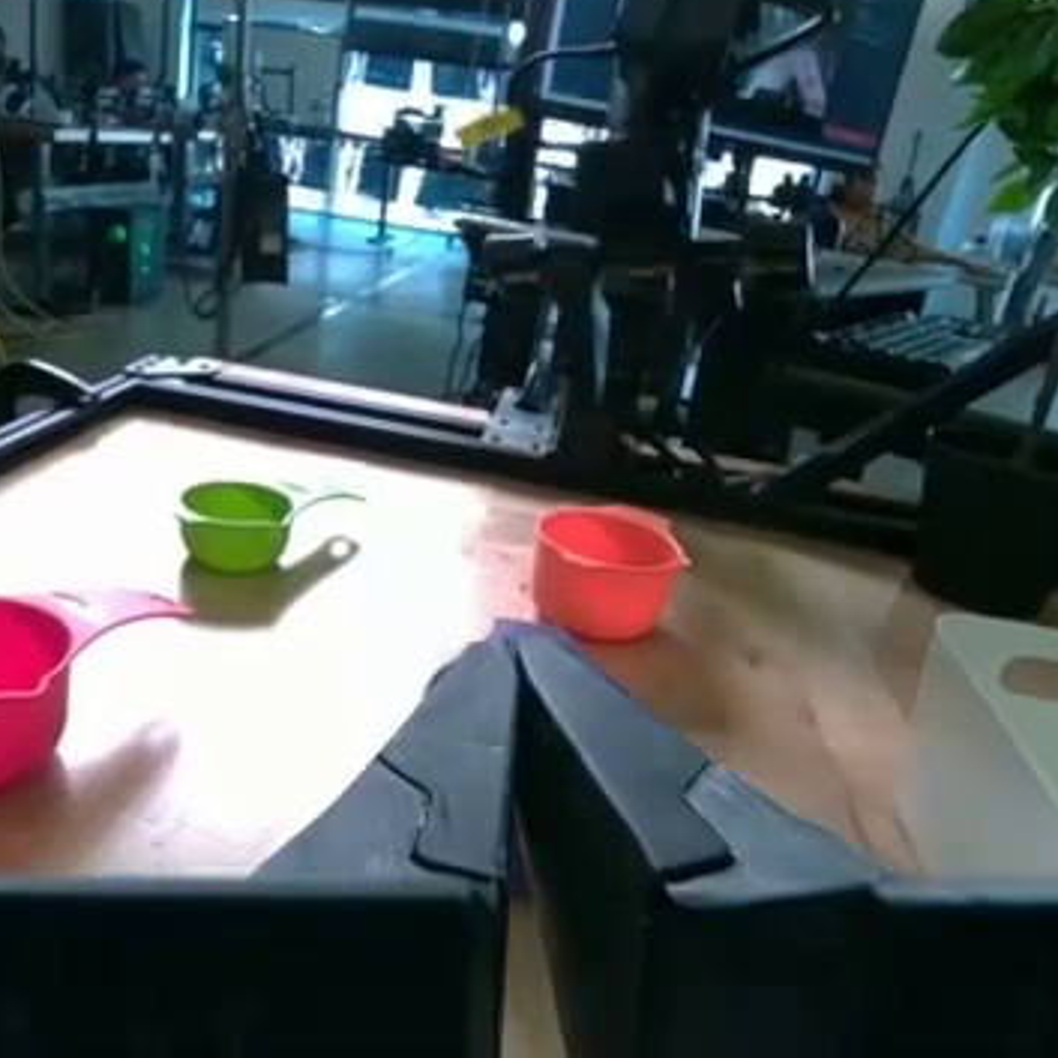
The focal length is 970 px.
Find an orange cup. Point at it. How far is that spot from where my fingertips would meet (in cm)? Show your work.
Where the fingertips would meet: pixel (512, 698), depth ≈ 11.0 cm
Orange cup: pixel (624, 591), depth ≈ 52.4 cm
Ahead = object depth - fingertip depth = 52.4 - 11.0 = 41.4 cm
Right of the fingertips ≈ 9.9 cm
Down from the fingertips ≈ 1.5 cm
Straight-line distance = √(ahead² + right² + down²) = √(41.4² + 9.9² + 1.5²) = 42.6 cm
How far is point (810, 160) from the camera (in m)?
1.505
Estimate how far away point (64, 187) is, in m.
4.503
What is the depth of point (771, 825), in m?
0.065
